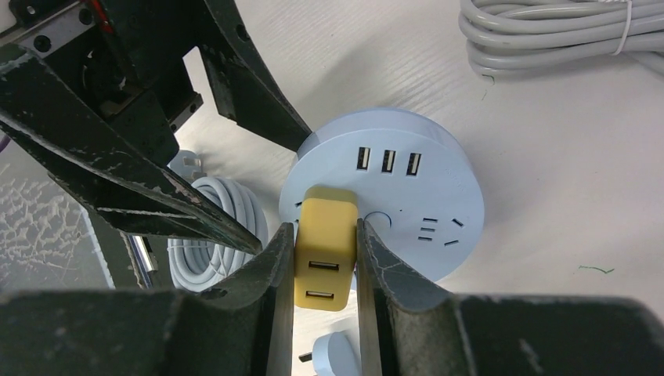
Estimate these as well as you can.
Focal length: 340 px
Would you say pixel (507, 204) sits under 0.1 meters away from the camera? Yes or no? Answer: No.
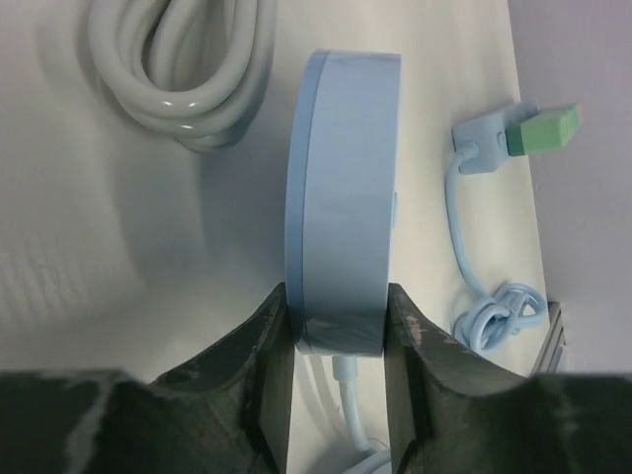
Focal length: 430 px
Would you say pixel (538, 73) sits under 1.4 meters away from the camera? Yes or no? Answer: Yes.
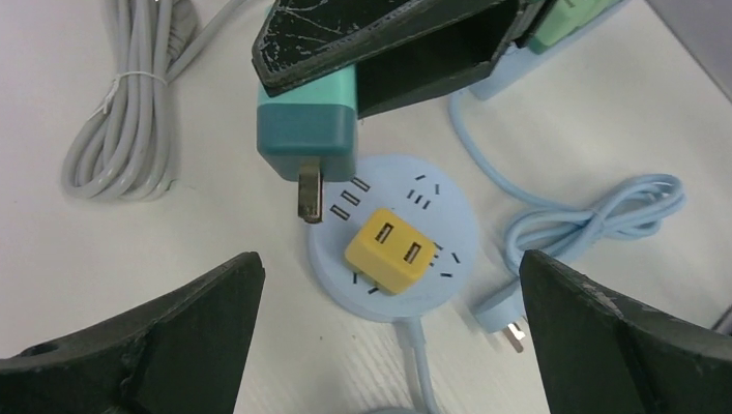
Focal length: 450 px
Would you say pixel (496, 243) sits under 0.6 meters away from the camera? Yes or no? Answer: Yes.
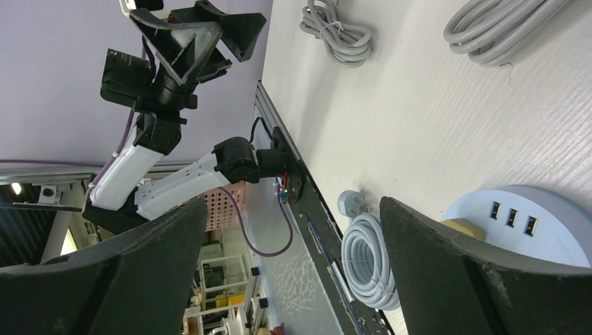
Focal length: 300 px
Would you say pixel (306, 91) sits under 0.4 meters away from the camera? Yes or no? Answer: No.
